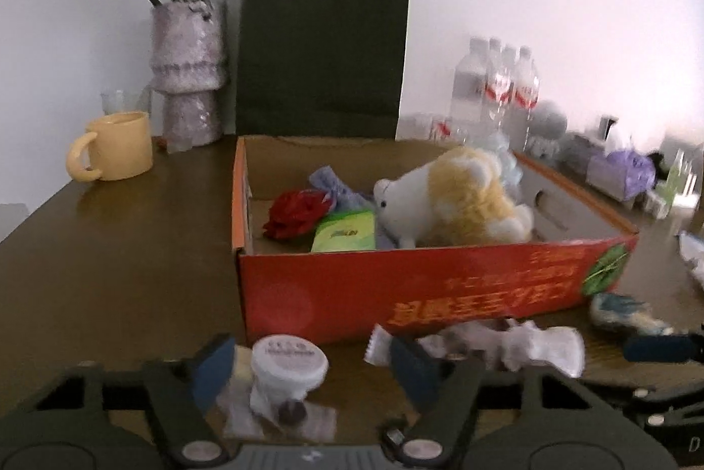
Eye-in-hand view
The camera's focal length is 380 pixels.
In the photo, is the plush toy right or left of the green packet?
Right

The plush toy is the target. Which way does the yellow mug have to move in the image to reach it, right or left?
Right

To get the orange cardboard box at (320, 297) to the yellow mug, which way does it have to go in the frame: down or up?
Up

Is the white round lid more than 7 cm wide? (yes/no)
No

